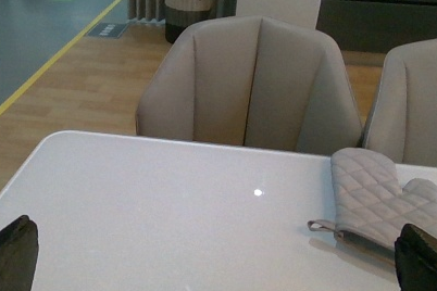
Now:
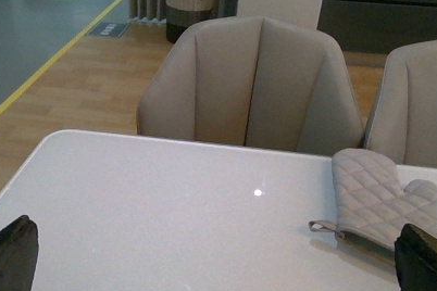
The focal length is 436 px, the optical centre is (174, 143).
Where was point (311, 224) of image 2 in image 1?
[310, 223]
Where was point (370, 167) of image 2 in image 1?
[369, 167]
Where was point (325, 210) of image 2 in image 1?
[324, 209]
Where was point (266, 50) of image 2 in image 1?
[265, 50]
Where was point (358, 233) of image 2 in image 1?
[357, 233]
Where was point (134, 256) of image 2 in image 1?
[133, 257]
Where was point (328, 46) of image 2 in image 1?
[327, 45]
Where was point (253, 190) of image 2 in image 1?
[253, 190]
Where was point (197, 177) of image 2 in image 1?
[196, 177]
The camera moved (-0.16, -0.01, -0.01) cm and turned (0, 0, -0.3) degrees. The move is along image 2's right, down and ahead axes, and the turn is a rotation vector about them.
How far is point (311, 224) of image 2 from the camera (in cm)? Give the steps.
In image 1: (310, 223)
Lens distortion: small
Without the rotation = (310, 223) rotated by (0, 0, 0.3) degrees = (310, 224)
Shift in x = 310 - 311 = -1 px, too small to triangulate
Estimated depth ≈ 60.3 cm
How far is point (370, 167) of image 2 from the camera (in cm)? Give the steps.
In image 1: (369, 167)
Lens distortion: small
Without the rotation = (369, 167) rotated by (0, 0, 0.3) degrees = (369, 168)
Shift in x = 369 - 370 = -1 px, too small to triangulate
Estimated depth ≈ 70.1 cm
